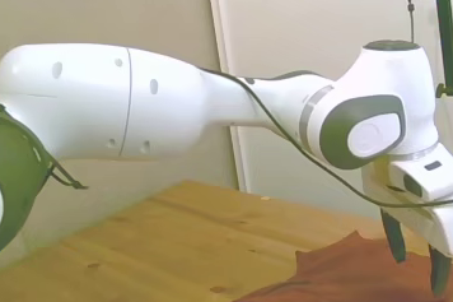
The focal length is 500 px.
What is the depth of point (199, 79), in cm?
46.7
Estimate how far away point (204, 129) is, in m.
0.48
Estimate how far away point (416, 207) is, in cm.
64.3
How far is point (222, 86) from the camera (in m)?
0.58
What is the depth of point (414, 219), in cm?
65.5
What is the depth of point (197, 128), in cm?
46.7
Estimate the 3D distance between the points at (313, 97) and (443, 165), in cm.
17.7
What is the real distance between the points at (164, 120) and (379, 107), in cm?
24.1
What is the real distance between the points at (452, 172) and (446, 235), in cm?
7.3
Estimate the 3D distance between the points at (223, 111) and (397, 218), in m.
0.32
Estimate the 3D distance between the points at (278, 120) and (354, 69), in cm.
11.8
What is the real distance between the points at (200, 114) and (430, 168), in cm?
29.8
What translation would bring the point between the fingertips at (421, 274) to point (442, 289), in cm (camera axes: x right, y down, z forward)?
1.3, 0.7, -4.6
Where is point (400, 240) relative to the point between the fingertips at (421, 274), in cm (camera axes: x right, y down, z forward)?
-2.5, -4.5, 2.2
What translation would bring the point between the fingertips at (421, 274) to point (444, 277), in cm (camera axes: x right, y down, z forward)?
1.2, -1.4, -5.7
